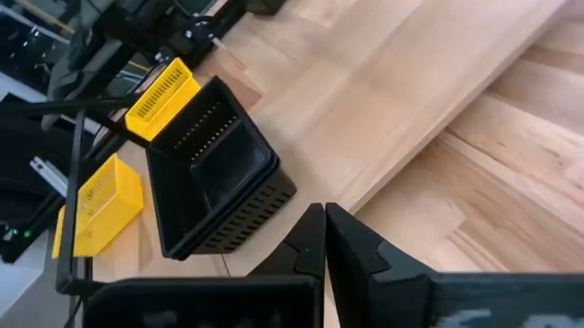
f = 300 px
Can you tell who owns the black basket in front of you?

No, I can't tell who owns it from the photo.

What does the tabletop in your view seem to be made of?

Wood

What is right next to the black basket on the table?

Yellow baskets

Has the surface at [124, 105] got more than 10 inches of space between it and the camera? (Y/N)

Y

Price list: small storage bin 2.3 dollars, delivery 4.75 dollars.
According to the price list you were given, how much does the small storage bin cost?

The small storage bin costs 2.3 dollars.

